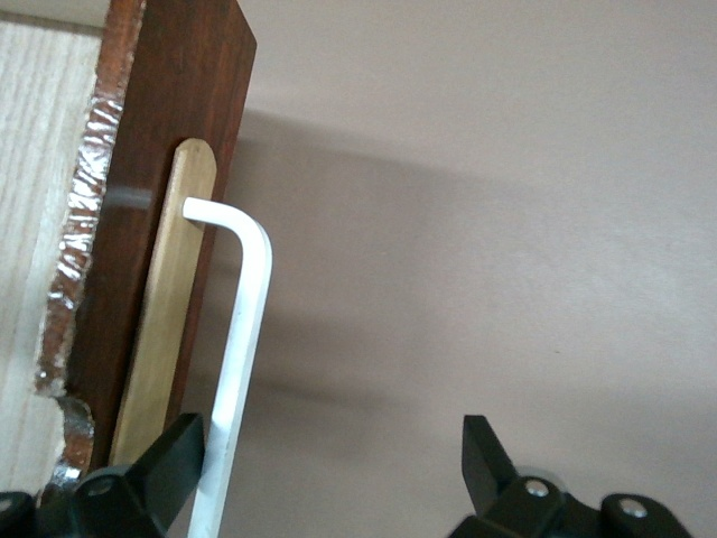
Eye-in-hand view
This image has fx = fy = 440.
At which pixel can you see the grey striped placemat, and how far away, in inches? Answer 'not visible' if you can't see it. not visible
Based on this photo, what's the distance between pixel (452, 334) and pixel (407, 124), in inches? 5.7 inches.
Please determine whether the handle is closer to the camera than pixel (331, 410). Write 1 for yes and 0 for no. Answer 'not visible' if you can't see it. 1
